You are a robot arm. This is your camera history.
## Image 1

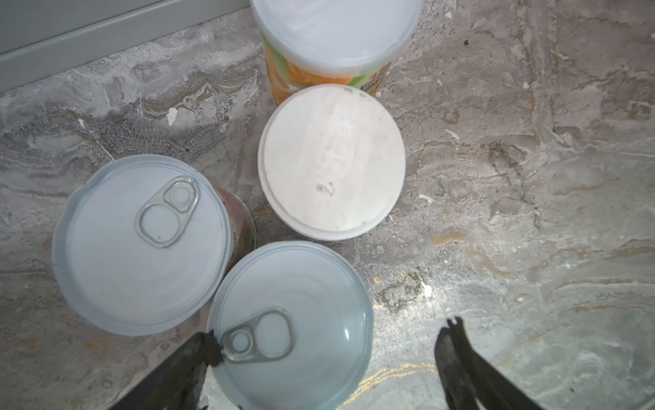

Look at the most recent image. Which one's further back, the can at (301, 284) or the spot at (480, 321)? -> The spot at (480, 321) is more distant.
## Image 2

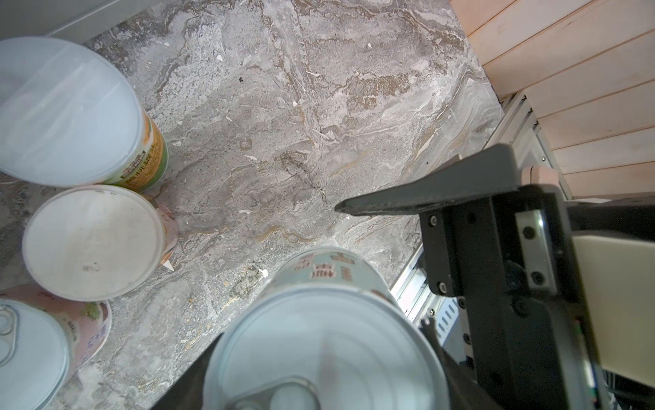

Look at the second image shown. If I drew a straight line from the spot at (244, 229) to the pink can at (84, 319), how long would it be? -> Looks like 0.130 m.
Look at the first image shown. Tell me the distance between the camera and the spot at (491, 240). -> Close to 0.181 m.
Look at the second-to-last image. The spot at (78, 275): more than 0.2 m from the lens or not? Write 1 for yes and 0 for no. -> 0
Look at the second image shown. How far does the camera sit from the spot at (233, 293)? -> 0.237 m or so.
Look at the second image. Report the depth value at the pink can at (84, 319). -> 0.163 m.
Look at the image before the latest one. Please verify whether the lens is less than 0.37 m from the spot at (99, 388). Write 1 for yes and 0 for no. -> 1
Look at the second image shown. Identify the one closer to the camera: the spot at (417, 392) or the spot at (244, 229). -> The nearer one is the spot at (417, 392).
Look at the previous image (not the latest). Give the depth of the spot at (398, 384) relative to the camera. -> Depth: 0.165 m.
